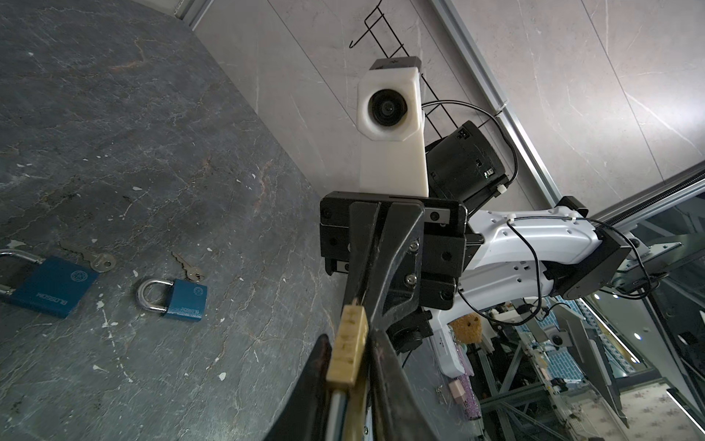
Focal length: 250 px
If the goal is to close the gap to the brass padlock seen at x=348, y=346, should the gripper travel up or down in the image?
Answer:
up
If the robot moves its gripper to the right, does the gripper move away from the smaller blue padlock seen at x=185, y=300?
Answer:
yes
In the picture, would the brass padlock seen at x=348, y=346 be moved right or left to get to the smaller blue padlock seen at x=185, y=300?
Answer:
left
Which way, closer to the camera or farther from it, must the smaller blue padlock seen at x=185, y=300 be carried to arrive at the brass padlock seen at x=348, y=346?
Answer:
closer
